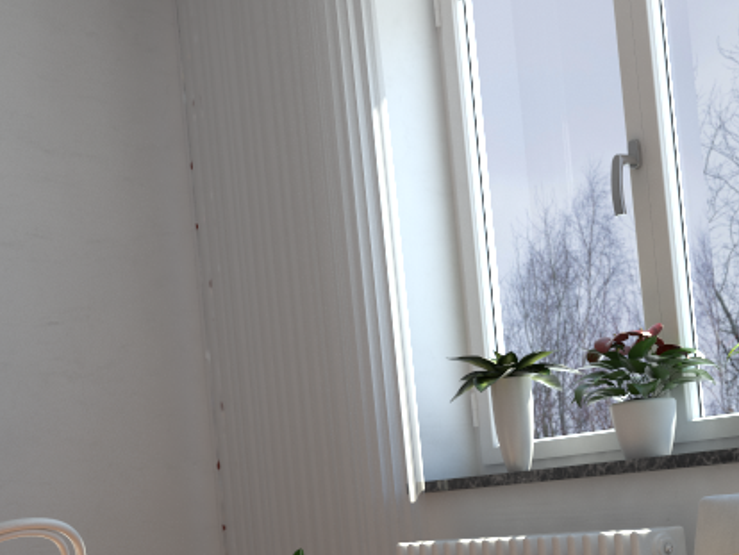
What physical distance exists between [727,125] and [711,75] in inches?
5.1

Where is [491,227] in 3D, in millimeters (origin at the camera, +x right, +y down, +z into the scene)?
(338, -135, 4446)

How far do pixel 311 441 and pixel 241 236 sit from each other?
0.71 m

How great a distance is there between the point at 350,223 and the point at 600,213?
709mm

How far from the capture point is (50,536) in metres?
3.19

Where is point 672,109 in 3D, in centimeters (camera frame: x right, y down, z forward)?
(73, -40, 391)

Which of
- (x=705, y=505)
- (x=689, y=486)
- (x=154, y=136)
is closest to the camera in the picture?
(x=705, y=505)

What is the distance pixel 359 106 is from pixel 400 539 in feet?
3.86

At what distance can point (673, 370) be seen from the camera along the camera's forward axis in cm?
375

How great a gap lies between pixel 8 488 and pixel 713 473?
2.29 metres

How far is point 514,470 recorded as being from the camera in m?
3.98

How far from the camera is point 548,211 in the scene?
426cm

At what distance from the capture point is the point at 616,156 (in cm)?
390

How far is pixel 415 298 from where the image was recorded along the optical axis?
440 cm

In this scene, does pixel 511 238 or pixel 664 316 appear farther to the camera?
pixel 511 238

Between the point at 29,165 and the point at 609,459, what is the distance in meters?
2.11

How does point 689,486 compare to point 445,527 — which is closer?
point 689,486

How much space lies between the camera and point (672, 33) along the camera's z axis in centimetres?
391

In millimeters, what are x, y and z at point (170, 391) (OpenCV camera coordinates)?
(-650, 372, 5149)

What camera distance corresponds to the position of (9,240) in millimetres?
4917

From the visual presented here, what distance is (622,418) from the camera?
3.68 meters

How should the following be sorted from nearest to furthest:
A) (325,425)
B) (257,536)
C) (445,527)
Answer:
(445,527)
(325,425)
(257,536)

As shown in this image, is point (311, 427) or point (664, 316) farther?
point (311, 427)
